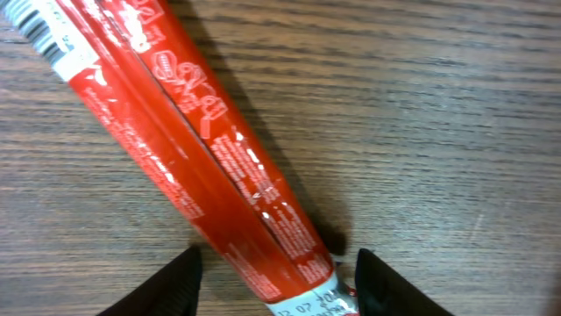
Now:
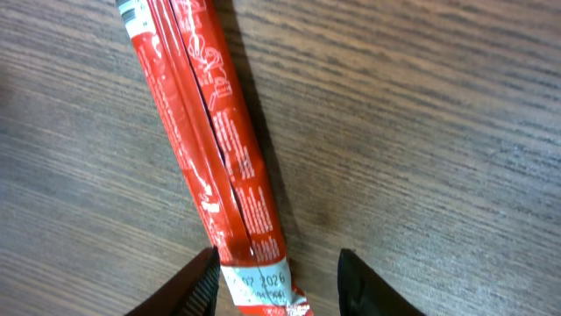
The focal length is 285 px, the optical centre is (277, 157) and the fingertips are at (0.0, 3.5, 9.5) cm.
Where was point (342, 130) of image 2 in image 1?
[354, 124]
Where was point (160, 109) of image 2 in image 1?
[140, 158]
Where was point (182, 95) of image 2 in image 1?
[164, 131]
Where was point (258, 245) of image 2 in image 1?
[305, 267]
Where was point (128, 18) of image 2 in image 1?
[54, 57]
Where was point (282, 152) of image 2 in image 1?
[295, 166]
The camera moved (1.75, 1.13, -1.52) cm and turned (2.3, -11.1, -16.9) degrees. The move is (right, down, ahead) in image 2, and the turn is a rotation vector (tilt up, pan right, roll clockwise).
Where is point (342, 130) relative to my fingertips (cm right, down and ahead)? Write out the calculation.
Match in image 1: (354, 124)
Lens distortion: small
With the camera's turn undone = (354, 124) rotated by (-2.3, 11.1, 16.9) degrees = (422, 167)
Disparity in x = 422 - 342 = 80 px
Pixels from centre = 422 - 277 = 145 px
Depth = (focal length * move right - pixels from centre * move ahead) / disparity = (285 * 1.75 - 145 * (-1.52)) / 80 = (498.75 - (-220.4)) / 80 = 719.15 / 80 = 9.0 cm
Right of the camera = (x - centre x) * depth / focal length = (342 - 277) * 9.0 / 285 = 2.1 cm
Down from the camera = (y - centre y) * depth / focal length = (130 - 157) * 9.0 / 285 = -0.9 cm
Offset = (right, down, depth) - fingertips = (2.1, -0.9, 9.0) - (0.0, 3.5, 9.5) = (2.1, -4.4, -0.5) cm
Between the fingers? no
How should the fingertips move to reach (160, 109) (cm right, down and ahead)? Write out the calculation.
Match in image 1: (140, 158)
Lens distortion: small
With the camera's turn undone = (140, 158) rotated by (-2.3, 11.1, 16.9) degrees = (206, 139)
Disparity in x = 206 - 160 = 46 px
Pixels from centre = 206 - 277 = -71 px
Depth = (focal length * move right - pixels from centre * move ahead) / disparity = (285 * 1.75 - (-71) * (-1.52)) / 46 = (498.75 - 107.92) / 46 = 390.83 / 46 = 8.5 cm
Right of the camera = (x - centre x) * depth / focal length = (160 - 277) * 8.5 / 285 = -3.5 cm
Down from the camera = (y - centre y) * depth / focal length = (109 - 157) * 8.5 / 285 = -1.4 cm
Offset = (right, down, depth) - fingertips = (-3.5, -1.4, 8.5) - (0.0, 3.5, 9.5) = (-3.5, -4.9, -1.0) cm
Between the fingers? no
